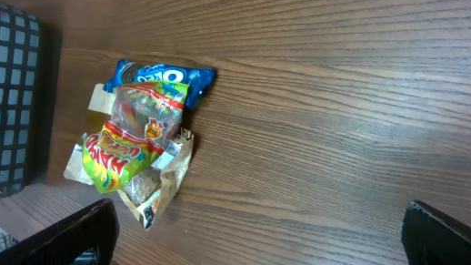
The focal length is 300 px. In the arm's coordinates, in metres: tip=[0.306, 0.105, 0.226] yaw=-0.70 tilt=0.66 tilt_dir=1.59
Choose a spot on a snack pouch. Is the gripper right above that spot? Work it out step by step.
Snack pouch: at (122, 149)
Spot straight below the gripper: (364, 152)
Offset right in the picture ≈ -0.273 m
Offset up in the picture ≈ -0.003 m
Picture right, in the arm's axes = (cos(yaw), sin(yaw)) = (cos(-0.70), sin(-0.70)) = (0.765, -0.644)
Picture up, in the arm's axes = (-sin(yaw), cos(yaw)) = (0.644, 0.765)
Move = offset right * picture right + offset up * picture up = -0.273 * (0.765, -0.644) + (-0.003) * (0.644, 0.765) = (-0.211, 0.174) m
Goal = tip + move = (0.306, 0.105) + (-0.211, 0.174) = (0.095, 0.279) m
Length of the move = sqrt((-0.211)^2 + 0.174^2) = 0.273 m
Lined up (within 0.02 m)? 0.273 >= 0.02, so no
